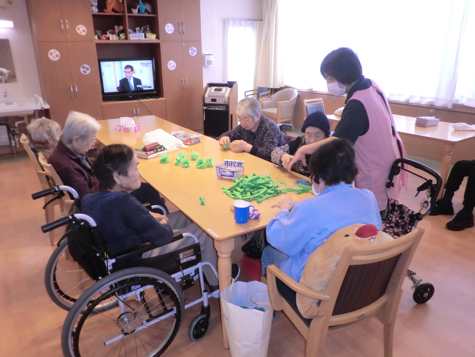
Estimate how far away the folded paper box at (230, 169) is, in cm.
231.4
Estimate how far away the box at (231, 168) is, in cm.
231.4
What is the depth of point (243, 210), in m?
1.621
